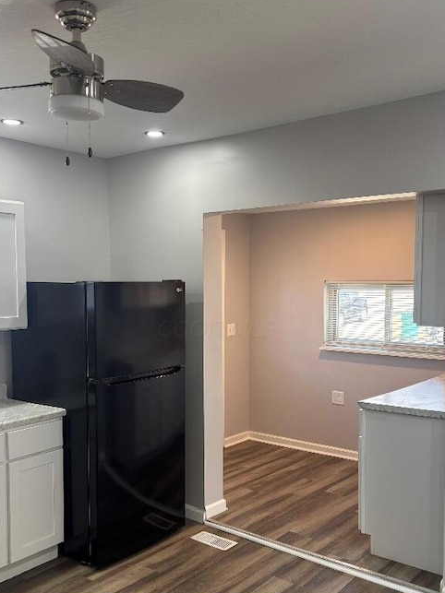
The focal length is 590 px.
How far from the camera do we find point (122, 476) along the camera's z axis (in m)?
3.28

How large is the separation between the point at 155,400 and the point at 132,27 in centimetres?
208

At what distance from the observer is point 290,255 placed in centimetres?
542

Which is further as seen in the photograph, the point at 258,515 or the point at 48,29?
the point at 258,515

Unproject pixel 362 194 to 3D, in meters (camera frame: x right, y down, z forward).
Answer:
(0.73, -0.53, 3.11)

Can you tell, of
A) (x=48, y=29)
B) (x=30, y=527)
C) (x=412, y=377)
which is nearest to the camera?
(x=48, y=29)

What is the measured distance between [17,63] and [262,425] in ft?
13.5

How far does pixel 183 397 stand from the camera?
3709 millimetres

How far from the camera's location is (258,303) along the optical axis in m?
5.68

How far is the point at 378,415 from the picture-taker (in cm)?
326

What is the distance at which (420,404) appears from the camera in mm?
3166

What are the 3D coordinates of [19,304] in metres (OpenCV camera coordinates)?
(-1.19, 0.05, 3.43)

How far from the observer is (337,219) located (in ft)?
16.8

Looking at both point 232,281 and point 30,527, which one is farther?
point 232,281

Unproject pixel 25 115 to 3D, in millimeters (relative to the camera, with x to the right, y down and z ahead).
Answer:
(-1056, -966, 3190)

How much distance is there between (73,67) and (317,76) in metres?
1.23

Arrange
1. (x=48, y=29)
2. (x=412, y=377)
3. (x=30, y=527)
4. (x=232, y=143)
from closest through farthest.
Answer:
(x=48, y=29) < (x=30, y=527) < (x=232, y=143) < (x=412, y=377)

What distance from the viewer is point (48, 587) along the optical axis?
299 centimetres

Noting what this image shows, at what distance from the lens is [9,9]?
1944mm

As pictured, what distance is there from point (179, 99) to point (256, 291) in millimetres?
3711

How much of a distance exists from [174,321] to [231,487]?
1.60 meters

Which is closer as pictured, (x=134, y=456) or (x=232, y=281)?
(x=134, y=456)

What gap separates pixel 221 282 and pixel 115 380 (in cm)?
109
